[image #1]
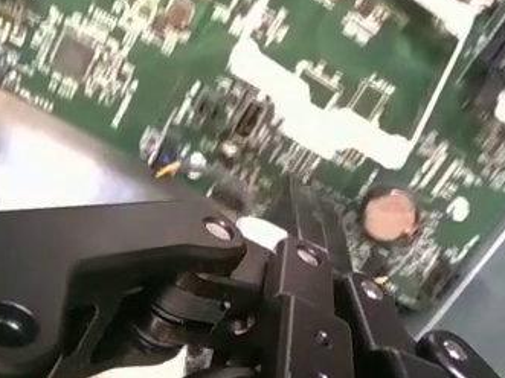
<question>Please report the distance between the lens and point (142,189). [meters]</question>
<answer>0.237 metres.</answer>
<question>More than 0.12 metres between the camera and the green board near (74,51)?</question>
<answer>Yes.</answer>
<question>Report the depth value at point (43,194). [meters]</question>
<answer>0.237 metres.</answer>
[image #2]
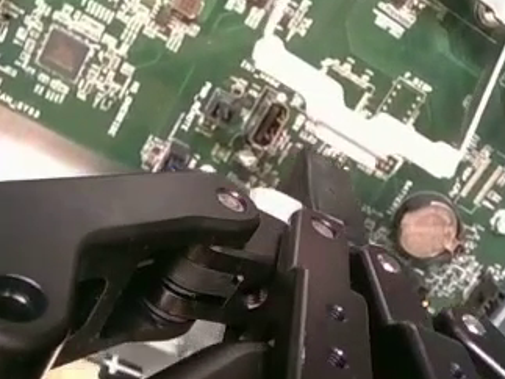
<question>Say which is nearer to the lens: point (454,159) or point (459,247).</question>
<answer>Point (454,159).</answer>
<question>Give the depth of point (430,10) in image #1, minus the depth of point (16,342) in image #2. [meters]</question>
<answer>0.128 metres.</answer>
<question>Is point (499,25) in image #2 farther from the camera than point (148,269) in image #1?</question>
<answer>Yes.</answer>
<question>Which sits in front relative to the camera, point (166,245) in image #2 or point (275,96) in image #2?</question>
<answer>Point (166,245) in image #2.</answer>
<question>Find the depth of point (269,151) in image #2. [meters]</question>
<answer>0.190 metres.</answer>
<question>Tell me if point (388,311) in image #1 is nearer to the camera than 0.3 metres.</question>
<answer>Yes.</answer>
